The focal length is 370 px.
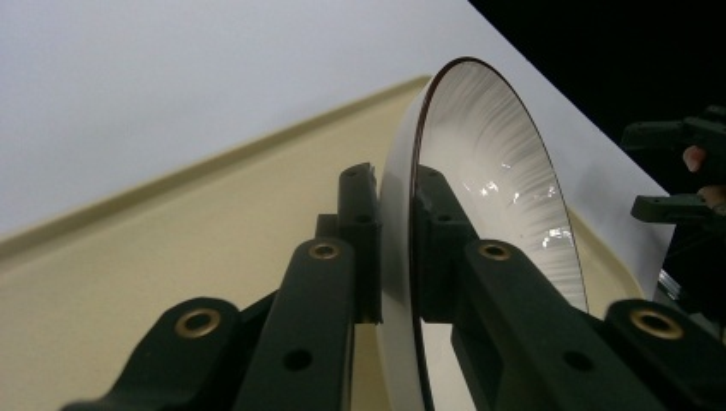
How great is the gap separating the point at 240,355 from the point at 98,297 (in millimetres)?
134

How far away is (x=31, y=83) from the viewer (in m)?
0.194

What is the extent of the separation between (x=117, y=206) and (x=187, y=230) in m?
0.032

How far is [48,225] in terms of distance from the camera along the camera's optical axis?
0.155 meters

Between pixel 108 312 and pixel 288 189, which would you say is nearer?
pixel 108 312

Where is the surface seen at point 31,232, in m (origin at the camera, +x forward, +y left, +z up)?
(0.151, 0.136, -0.011)

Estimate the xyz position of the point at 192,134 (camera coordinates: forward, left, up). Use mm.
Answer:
(219, 101, 42)

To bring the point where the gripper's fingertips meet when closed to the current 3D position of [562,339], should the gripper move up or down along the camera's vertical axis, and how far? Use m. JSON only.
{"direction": "down", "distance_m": 0.018}

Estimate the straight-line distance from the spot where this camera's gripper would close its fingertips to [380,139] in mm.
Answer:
175

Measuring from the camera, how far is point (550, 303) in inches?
2.43

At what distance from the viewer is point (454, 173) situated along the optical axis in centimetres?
19.4

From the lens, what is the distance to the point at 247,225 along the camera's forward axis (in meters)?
0.202

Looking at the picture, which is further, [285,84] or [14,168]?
[285,84]

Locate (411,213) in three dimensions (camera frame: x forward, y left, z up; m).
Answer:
(0.092, -0.012, -0.002)

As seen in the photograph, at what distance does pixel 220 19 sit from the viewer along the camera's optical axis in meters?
0.279

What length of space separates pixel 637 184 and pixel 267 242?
44.0 cm

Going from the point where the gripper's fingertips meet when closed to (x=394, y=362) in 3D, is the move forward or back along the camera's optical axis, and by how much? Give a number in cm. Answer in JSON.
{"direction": "back", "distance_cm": 2.3}

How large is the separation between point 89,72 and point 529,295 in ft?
0.836

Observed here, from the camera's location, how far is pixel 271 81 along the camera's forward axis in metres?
0.268

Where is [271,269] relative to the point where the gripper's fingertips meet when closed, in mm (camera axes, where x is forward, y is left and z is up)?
(84, 58, -32)

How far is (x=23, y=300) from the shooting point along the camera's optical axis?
14.7cm

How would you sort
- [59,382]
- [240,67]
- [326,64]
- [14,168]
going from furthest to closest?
[326,64] > [240,67] > [14,168] > [59,382]

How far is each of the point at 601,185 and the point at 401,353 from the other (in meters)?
0.398

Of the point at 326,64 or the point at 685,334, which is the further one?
the point at 326,64

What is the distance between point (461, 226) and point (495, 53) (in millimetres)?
429

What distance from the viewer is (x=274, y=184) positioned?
8.74 inches

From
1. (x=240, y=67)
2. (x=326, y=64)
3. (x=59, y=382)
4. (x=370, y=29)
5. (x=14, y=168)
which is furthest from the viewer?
(x=370, y=29)
